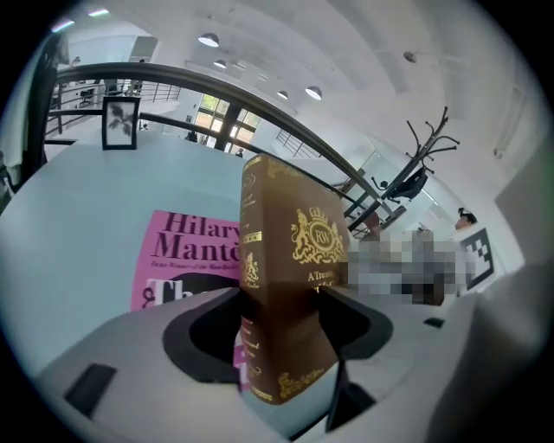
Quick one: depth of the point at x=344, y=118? 3187 mm
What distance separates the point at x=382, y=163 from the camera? 3604 mm
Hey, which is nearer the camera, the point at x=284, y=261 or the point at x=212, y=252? The point at x=284, y=261
